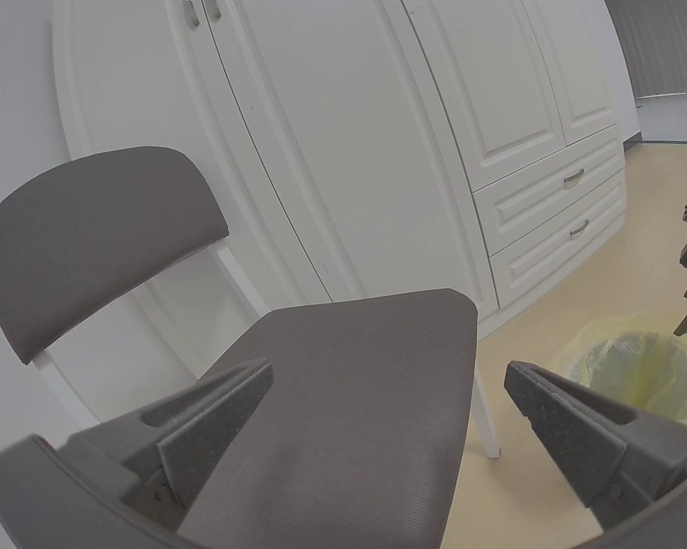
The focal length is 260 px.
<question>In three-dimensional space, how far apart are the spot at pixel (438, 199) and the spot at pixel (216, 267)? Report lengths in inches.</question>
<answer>19.4 inches.</answer>
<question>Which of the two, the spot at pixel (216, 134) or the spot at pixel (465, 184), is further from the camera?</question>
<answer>The spot at pixel (465, 184).</answer>
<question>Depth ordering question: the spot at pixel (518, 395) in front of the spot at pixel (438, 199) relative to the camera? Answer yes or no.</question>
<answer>Yes.</answer>
